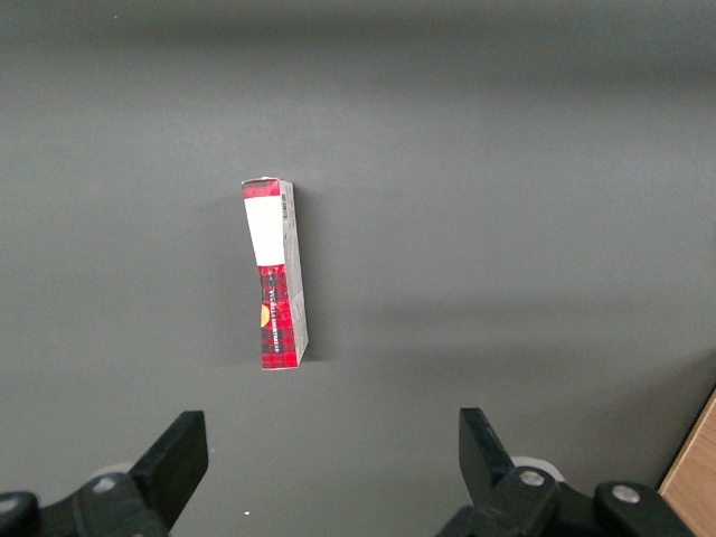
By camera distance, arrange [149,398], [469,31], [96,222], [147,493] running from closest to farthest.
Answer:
1. [147,493]
2. [469,31]
3. [96,222]
4. [149,398]

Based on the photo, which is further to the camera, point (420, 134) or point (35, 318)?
point (35, 318)

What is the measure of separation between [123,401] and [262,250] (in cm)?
31.3

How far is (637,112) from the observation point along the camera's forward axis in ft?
1.66

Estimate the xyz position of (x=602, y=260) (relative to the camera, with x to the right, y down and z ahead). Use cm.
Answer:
(30.1, -1.8, 53.9)

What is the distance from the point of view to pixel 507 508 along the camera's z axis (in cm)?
8.5

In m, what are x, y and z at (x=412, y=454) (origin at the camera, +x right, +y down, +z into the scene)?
(0.070, 0.247, 0.593)

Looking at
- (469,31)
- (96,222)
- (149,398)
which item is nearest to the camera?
(469,31)

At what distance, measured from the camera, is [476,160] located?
1.695ft

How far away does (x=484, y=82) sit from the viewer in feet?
1.64

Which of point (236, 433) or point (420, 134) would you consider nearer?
point (420, 134)

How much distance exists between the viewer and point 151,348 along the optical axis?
56.2 centimetres

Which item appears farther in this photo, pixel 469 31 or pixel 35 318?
pixel 35 318

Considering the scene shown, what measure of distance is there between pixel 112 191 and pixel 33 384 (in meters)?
0.28

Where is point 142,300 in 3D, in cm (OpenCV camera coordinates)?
(-27.8, 3.3, 54.9)

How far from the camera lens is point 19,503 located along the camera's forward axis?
92 mm

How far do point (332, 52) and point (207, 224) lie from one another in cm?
25.1

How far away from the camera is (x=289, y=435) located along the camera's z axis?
1.923 feet

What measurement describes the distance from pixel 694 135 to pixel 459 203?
0.29 metres

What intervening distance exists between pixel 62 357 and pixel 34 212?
18.8 cm

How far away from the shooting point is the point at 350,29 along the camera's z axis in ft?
1.61

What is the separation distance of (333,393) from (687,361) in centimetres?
46.4

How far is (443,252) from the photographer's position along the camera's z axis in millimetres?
538
